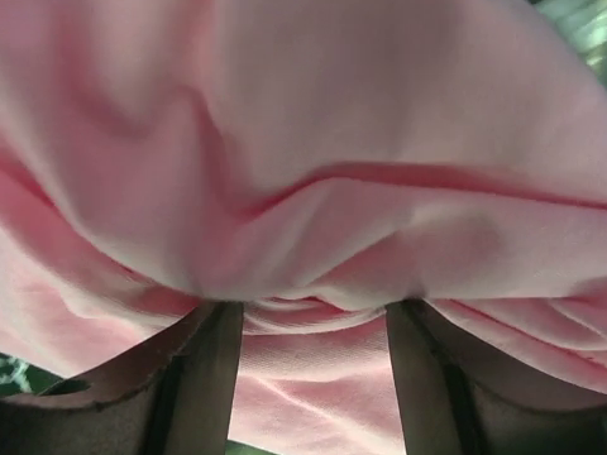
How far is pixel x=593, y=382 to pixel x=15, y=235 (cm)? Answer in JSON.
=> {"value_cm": 15.8}
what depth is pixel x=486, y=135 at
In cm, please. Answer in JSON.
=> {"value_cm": 10.3}
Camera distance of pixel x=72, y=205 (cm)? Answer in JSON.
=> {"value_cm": 11.8}
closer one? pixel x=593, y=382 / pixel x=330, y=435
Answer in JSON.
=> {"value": "pixel x=593, y=382"}
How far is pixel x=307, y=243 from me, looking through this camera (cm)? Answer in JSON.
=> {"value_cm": 11.5}
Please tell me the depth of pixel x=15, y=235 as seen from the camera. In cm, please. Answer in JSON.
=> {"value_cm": 12.8}
